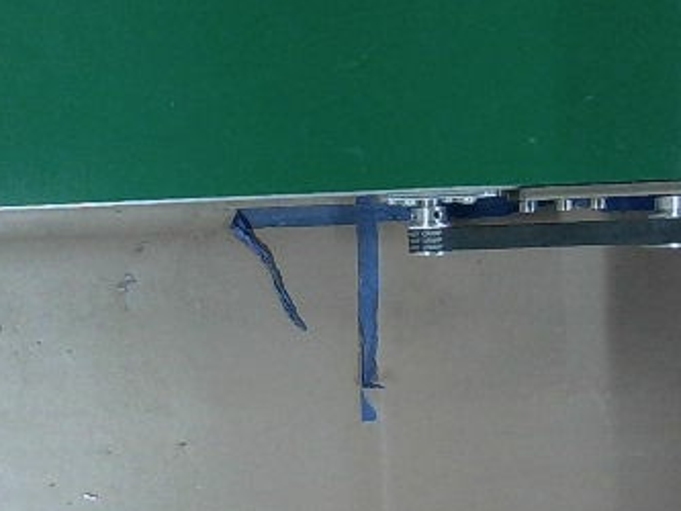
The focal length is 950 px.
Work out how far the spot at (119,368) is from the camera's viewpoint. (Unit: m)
about 0.464m
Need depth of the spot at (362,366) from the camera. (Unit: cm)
about 46.9cm
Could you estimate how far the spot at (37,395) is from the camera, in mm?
about 463mm
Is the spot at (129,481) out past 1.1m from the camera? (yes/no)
no
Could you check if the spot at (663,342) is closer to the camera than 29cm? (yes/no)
no
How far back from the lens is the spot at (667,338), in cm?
about 47.4cm
